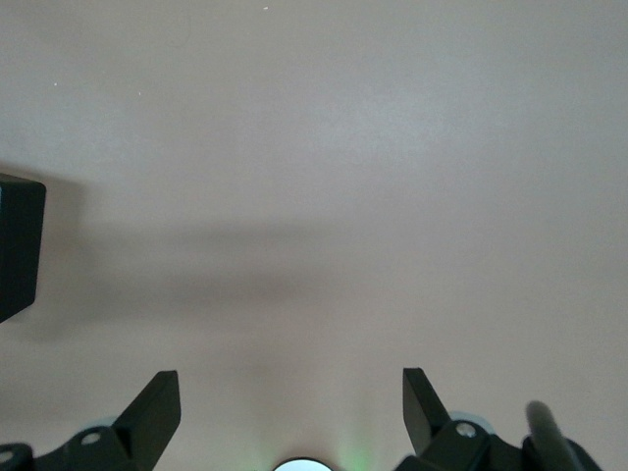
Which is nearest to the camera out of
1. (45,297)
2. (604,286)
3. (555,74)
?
(555,74)

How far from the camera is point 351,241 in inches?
25.21

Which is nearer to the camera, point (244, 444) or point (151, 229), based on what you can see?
point (151, 229)

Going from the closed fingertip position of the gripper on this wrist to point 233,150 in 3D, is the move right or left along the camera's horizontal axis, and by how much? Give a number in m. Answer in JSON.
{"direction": "left", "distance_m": 0.126}

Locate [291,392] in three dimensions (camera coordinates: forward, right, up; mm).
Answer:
(695, -45, -284)

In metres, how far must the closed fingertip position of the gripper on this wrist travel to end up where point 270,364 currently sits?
0.555

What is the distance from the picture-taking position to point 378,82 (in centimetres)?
59.3

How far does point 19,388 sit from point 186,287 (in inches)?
15.57

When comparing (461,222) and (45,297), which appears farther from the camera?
(45,297)

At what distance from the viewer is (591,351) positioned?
0.657m

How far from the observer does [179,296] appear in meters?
0.671

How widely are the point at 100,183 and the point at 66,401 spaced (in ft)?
1.407

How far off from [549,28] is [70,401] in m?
1.047

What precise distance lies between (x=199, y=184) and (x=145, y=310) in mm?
250

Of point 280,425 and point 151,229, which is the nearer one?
point 151,229

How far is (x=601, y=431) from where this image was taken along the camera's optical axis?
682 millimetres

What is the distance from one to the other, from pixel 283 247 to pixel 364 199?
15.9cm

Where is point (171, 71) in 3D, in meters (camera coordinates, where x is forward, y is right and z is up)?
(0.603, -0.232, 0.265)

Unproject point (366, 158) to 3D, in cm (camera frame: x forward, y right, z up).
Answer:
(61.5, 8.1, 12.7)

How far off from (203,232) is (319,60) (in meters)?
0.337

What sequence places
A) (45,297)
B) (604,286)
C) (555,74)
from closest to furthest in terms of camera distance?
(555,74), (604,286), (45,297)

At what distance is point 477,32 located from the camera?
574 millimetres

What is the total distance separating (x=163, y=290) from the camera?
67.0 centimetres

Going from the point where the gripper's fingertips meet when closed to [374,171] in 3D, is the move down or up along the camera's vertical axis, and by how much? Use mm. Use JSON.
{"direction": "up", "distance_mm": 167}

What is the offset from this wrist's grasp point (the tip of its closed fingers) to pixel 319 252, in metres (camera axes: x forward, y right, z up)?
(0.482, 0.016, 0.033)

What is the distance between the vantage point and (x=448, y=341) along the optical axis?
26.16 inches

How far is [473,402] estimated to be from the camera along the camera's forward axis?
68.3 centimetres
